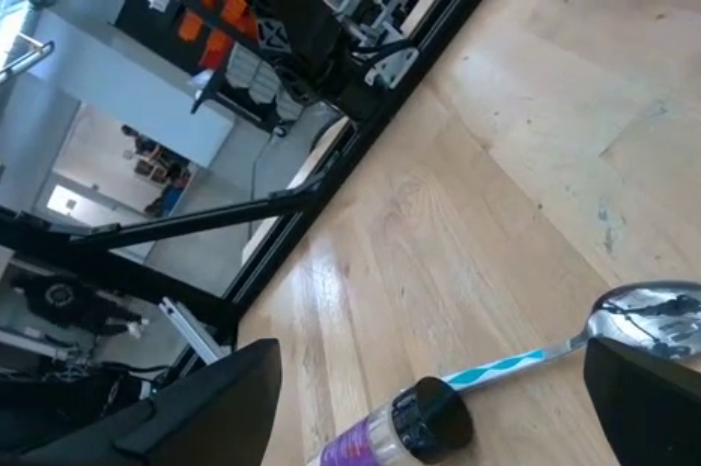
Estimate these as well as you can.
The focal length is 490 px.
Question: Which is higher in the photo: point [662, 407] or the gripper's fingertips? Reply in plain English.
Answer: The gripper's fingertips are higher in the photo.

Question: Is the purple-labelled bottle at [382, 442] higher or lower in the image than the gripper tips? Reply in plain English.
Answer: The purple-labelled bottle at [382, 442] is lower in the image.

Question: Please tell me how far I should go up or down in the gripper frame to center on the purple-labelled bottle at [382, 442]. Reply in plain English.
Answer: Estimate: 13.0 centimeters down.

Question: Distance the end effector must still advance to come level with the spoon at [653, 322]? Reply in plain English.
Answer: About 10.0 centimeters.

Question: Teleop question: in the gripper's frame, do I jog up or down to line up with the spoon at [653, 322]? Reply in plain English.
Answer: You'd move down.

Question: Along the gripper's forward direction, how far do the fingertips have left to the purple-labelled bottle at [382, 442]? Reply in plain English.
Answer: Close to 12.8 centimeters.

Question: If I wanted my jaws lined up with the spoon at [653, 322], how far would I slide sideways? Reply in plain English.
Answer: Approximately 11.0 centimeters to the right.

